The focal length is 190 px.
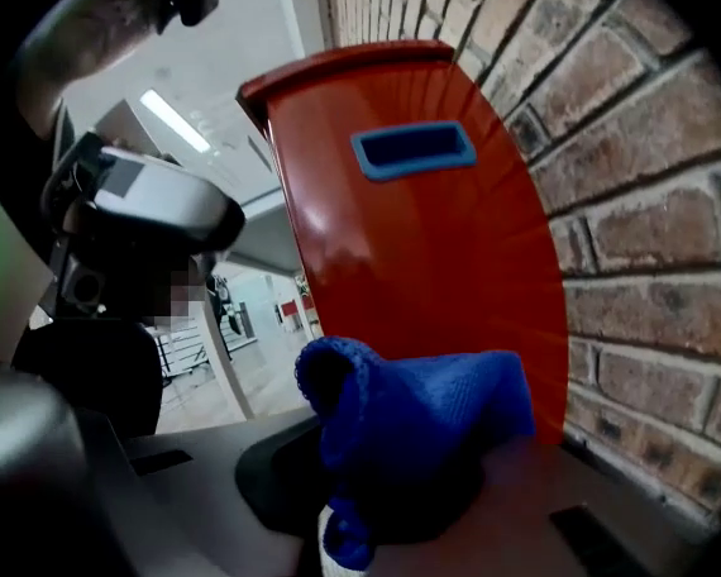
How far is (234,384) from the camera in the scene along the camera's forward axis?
52.8 centimetres

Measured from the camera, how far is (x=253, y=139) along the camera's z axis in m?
2.11

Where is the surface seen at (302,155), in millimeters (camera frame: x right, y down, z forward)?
(-38, -90, 113)

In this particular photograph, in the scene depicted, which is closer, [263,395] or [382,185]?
[382,185]

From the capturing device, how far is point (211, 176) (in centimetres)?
233.0

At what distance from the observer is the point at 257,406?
0.66 metres

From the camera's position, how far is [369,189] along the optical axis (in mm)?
115

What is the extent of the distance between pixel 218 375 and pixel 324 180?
0.69 m

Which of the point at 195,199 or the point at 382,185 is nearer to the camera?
the point at 195,199

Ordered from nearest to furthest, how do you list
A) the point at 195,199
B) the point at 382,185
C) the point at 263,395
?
the point at 195,199 → the point at 382,185 → the point at 263,395

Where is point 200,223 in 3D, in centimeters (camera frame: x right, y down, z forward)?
(-6.5, -2.8, 6.4)

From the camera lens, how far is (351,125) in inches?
4.41

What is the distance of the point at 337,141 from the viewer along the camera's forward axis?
11.2 centimetres

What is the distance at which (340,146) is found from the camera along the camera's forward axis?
0.370ft

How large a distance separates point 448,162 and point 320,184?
0.09 m

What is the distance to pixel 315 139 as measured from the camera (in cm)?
11.3

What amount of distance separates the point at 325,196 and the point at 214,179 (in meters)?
3.64

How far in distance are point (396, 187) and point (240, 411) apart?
2.379 feet

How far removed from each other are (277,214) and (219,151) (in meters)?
2.68

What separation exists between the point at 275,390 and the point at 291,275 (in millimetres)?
1029

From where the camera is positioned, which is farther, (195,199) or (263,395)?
(263,395)

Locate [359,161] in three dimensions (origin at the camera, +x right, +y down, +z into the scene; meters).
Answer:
(-0.001, -0.081, 0.111)

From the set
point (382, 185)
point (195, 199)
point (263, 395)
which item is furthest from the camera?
point (263, 395)
